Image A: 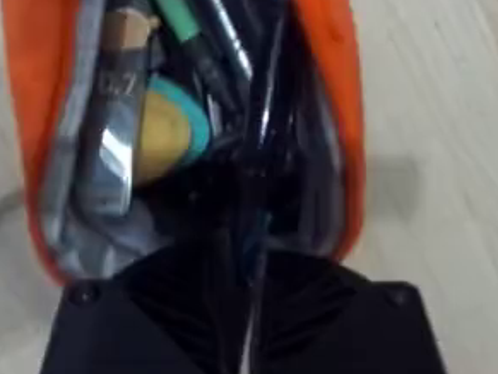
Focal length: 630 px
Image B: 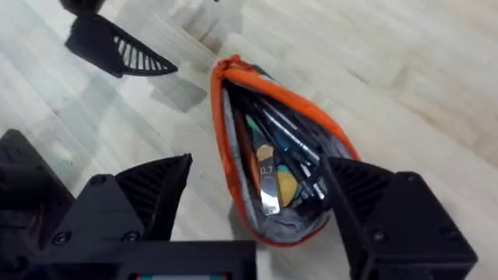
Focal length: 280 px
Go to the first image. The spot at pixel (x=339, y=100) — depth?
20.4 cm
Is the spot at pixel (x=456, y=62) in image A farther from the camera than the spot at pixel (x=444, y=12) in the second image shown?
no
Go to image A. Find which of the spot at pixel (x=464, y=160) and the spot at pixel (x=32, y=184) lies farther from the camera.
the spot at pixel (x=464, y=160)
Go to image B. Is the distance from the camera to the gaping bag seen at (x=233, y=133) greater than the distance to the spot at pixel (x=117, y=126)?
no
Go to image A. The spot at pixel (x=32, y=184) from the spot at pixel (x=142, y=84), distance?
6.5 cm
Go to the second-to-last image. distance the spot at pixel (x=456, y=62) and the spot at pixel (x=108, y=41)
16.1 cm
